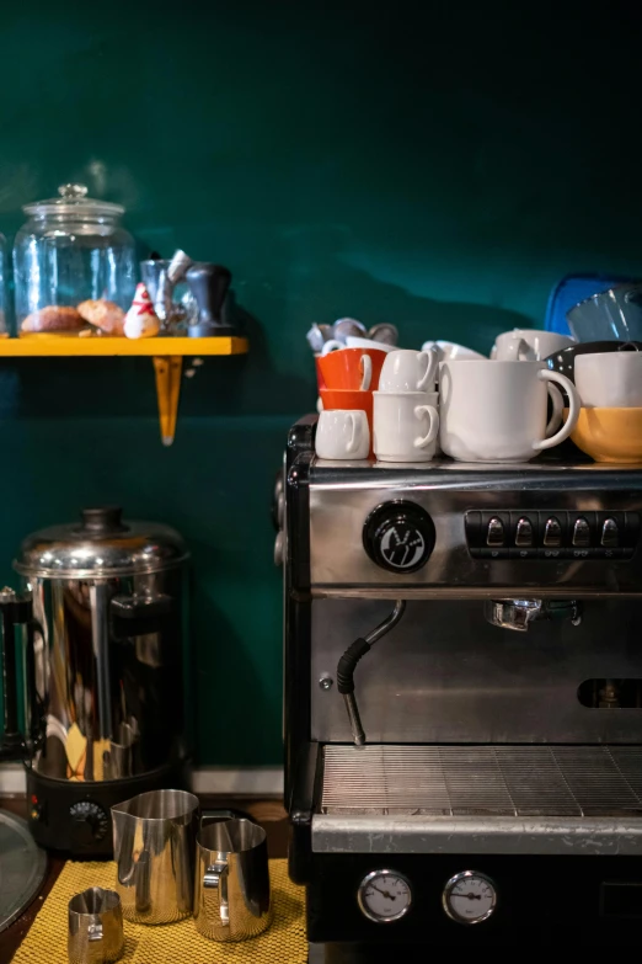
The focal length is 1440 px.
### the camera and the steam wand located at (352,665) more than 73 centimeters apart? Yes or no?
Yes.

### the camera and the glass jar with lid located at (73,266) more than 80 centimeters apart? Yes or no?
Yes.

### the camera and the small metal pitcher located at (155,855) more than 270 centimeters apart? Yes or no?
No.

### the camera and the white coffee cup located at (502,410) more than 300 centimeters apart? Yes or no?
No.

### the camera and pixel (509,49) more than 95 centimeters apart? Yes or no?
Yes.

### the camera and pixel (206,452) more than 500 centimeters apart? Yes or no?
No.

